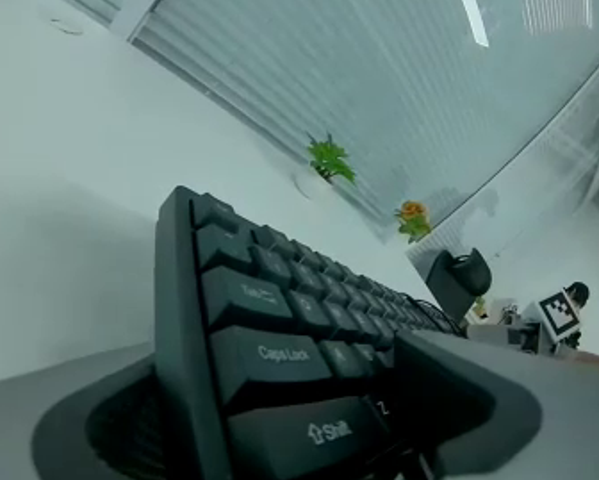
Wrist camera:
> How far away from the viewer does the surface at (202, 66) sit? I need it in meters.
About 0.347 m.
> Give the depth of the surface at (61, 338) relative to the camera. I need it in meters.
About 0.095 m.
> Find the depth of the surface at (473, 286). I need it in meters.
About 1.135 m.
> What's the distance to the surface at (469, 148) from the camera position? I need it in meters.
About 0.715 m.
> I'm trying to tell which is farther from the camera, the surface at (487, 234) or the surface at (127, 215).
The surface at (487, 234).
